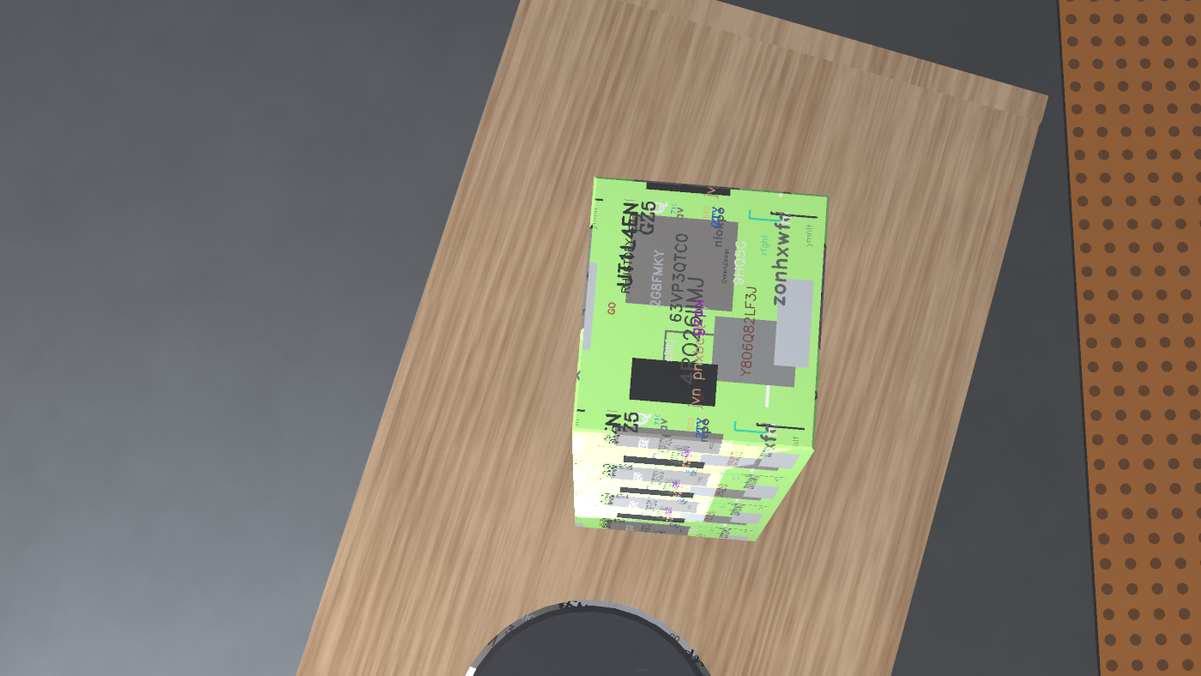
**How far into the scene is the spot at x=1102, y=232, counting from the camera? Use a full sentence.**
Along the camera's viewing axis, the spot at x=1102, y=232 is 207.2cm out.

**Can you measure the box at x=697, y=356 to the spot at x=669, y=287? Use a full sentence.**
Measured in 3D, the distance from the box at x=697, y=356 to the spot at x=669, y=287 is 2.1cm.

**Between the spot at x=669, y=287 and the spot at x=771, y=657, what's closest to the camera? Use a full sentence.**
Weighing the spot at x=669, y=287 against the spot at x=771, y=657 for camera distance, the nearer is the spot at x=669, y=287.

